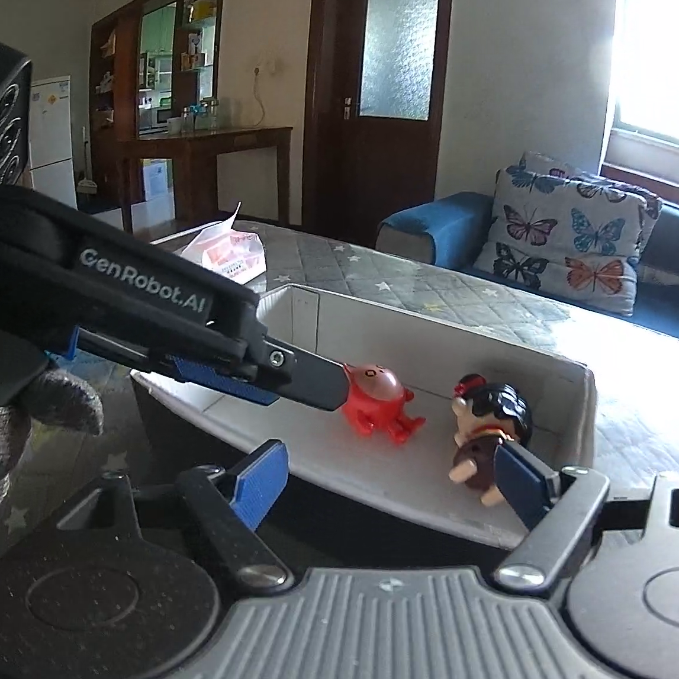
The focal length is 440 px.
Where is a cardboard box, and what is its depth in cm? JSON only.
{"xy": [406, 483], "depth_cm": 29.2}
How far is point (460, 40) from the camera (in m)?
1.689
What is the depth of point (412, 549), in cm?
19.1
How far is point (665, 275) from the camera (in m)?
1.519
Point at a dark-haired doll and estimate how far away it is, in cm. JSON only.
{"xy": [491, 413], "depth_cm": 28.6}
